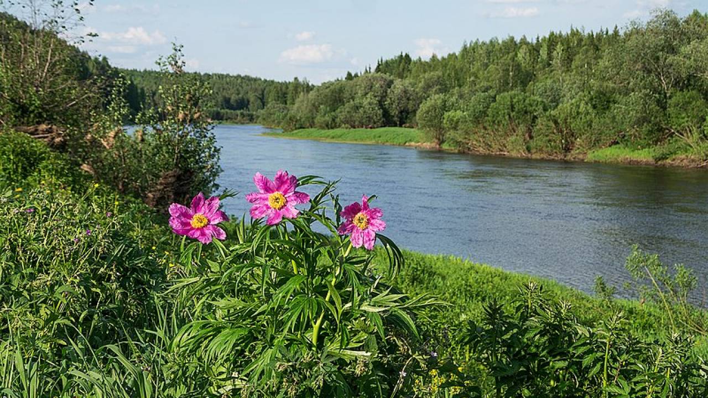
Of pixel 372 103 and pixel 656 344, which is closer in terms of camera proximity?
pixel 656 344

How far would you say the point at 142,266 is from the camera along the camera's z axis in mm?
3475

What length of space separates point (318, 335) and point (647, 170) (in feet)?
98.3

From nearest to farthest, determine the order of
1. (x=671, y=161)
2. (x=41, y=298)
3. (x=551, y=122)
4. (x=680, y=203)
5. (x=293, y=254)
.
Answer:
(x=293, y=254), (x=41, y=298), (x=680, y=203), (x=671, y=161), (x=551, y=122)

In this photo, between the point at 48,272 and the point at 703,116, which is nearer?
the point at 48,272

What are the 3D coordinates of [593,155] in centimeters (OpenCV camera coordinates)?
(1326, -244, 3494)

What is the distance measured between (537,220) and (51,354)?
1492cm

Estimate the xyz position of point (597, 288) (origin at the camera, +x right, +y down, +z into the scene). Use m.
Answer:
(2.70, 0.99, 6.99)

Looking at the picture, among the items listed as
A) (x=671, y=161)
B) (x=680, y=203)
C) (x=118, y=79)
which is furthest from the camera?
(x=671, y=161)

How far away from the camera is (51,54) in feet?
33.0

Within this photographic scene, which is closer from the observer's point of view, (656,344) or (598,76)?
(656,344)

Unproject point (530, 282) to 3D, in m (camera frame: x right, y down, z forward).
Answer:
(0.90, 0.43, 3.21)

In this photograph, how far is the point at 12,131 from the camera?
7738 mm

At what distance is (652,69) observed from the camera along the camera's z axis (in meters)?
32.7

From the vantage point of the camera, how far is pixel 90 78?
1066 cm

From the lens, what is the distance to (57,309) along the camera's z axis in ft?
9.37

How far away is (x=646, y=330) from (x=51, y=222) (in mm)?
5216

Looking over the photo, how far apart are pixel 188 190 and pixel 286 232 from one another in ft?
25.0

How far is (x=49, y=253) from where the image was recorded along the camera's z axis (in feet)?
10.6

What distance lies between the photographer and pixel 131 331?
308 cm

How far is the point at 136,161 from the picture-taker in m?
9.64

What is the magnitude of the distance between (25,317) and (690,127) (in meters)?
34.3

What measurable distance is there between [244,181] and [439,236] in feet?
31.4
